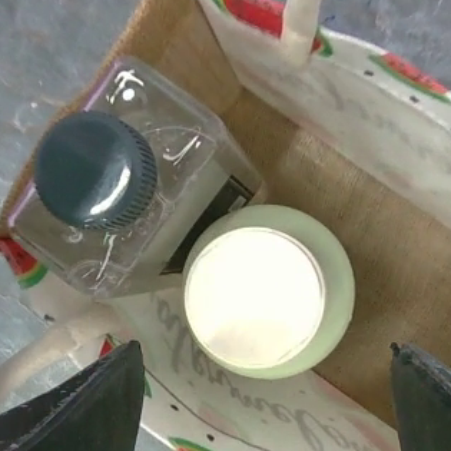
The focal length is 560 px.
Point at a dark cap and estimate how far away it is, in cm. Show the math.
Location: (95, 166)
Opposite edges: (35, 171), (156, 171)
Apparent size = 156 - 35 = 121 px
Actual size ≈ 3.6 cm
Distance = focal length · actual size / apparent size = 560 · 3.6 / 121 = 16.7 cm
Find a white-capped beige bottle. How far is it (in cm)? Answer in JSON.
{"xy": [267, 278], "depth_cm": 18.4}
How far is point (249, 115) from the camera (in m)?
0.332
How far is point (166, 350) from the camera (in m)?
0.251
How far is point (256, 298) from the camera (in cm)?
18.4
